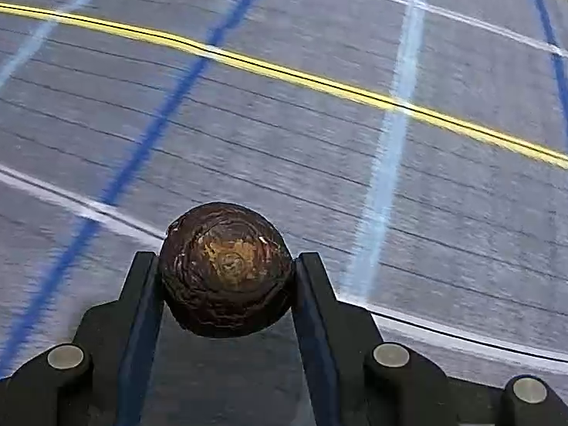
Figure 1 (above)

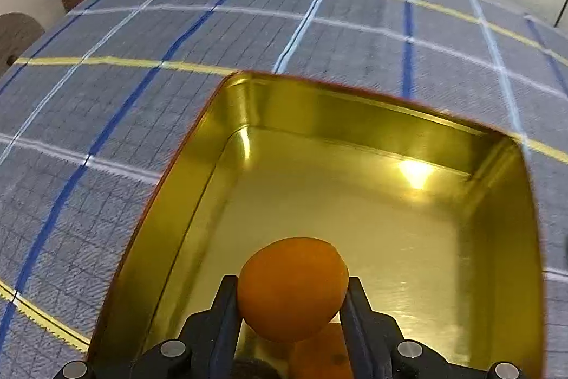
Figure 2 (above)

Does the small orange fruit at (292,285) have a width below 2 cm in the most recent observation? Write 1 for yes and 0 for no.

0

